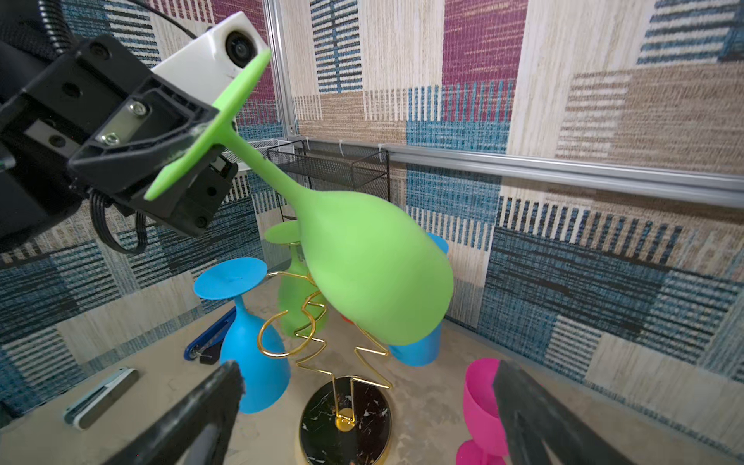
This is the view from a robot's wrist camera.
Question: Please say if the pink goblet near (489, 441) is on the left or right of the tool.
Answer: right

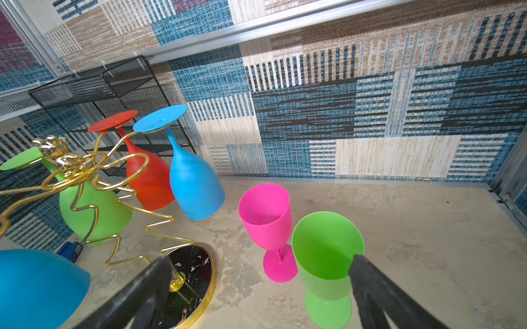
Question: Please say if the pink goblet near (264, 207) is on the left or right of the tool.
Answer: right

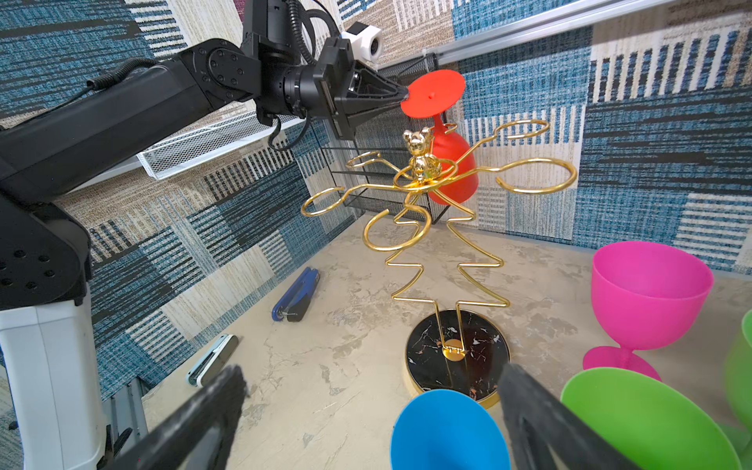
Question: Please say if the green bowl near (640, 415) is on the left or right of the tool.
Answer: right

